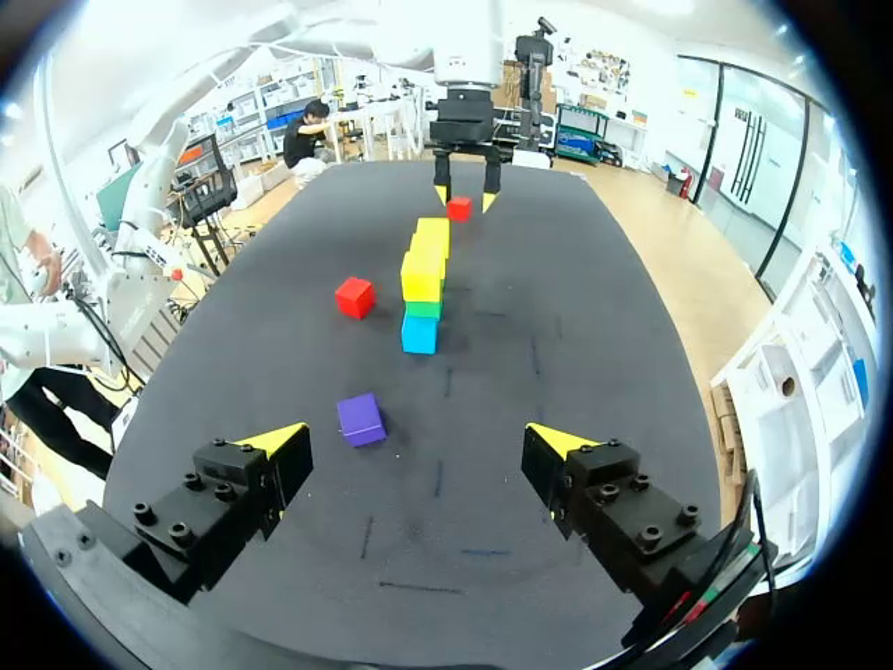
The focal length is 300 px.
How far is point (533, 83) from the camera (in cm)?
159.2
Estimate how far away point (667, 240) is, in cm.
181.6
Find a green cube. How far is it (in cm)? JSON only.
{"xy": [429, 310], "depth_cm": 26.1}
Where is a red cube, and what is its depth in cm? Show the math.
Pixel: (355, 296)
Edge pixels: (339, 289), (371, 305)
Apparent span = √((371 − 339)² + (305 − 289)²) = 36 px
Actual span ≈ 3.9 cm
Depth = focal length × actual span / apparent span = 300 × 3.9 / 36 = 32.5 cm
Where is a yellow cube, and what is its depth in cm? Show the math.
Pixel: (420, 272)
Edge pixels: (421, 254), (421, 300)
Apparent span = 300 − 254 = 46 px
Actual span ≈ 3.8 cm
Depth = focal length × actual span / apparent span = 300 × 3.8 / 46 = 24.8 cm
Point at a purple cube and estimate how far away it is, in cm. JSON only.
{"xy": [357, 412], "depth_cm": 21.2}
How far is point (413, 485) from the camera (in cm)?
20.1
